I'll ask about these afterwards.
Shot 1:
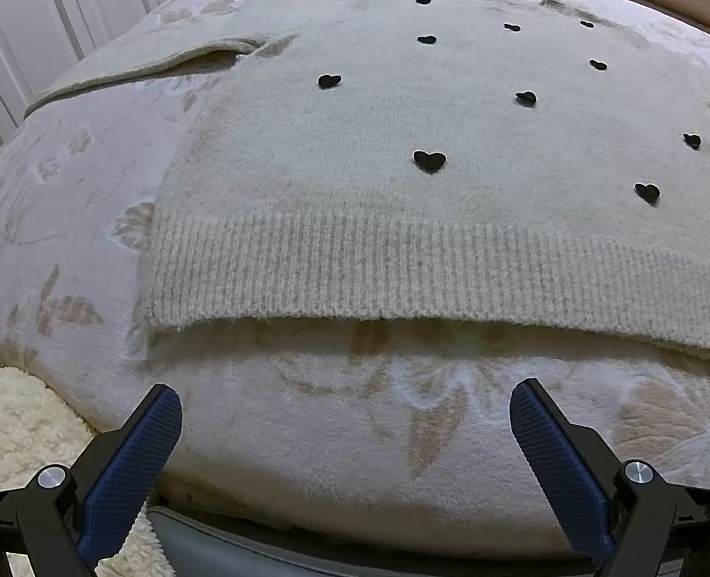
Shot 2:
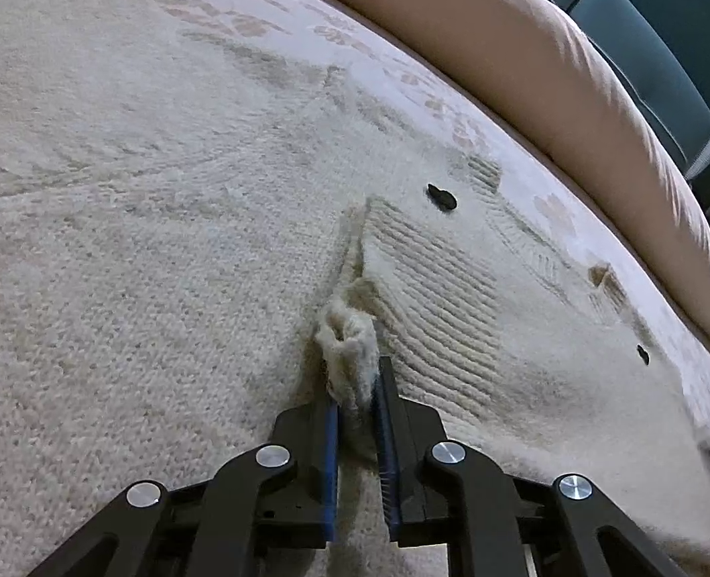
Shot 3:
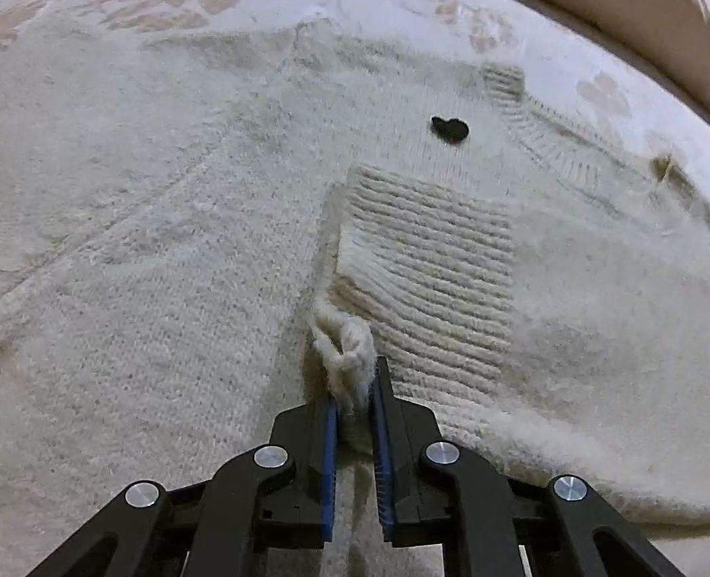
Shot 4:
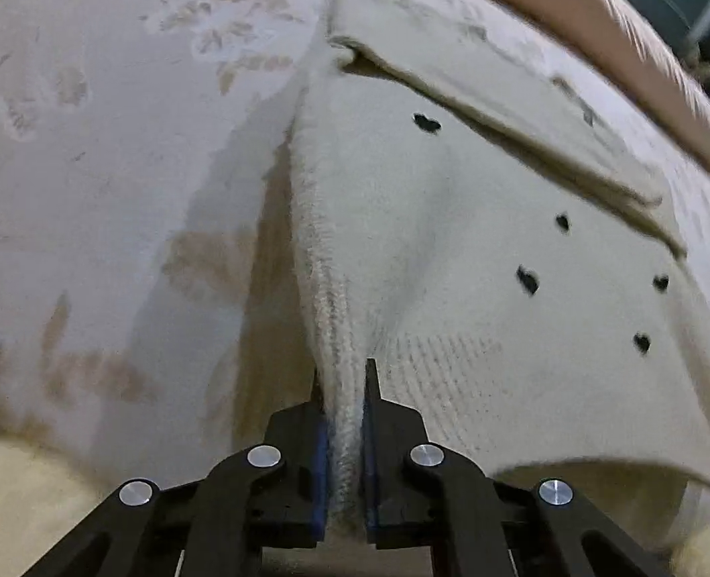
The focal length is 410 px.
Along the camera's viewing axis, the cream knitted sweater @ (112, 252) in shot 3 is thirteen centimetres out.
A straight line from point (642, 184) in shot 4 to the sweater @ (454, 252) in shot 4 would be thirty-nine centimetres long.
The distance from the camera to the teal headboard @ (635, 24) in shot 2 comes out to one hundred seven centimetres.
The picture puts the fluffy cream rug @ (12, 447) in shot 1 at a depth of fifteen centimetres.
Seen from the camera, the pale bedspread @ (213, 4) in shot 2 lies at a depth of twenty-three centimetres.
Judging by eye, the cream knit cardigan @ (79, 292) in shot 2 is nine centimetres from the camera.
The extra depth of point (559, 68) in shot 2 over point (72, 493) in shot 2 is forty centimetres.
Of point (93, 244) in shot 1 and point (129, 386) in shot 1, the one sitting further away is point (93, 244) in shot 1.
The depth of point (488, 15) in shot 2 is forty-three centimetres.
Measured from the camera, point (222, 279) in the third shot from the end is twelve centimetres away.
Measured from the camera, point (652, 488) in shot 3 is eleven centimetres away.
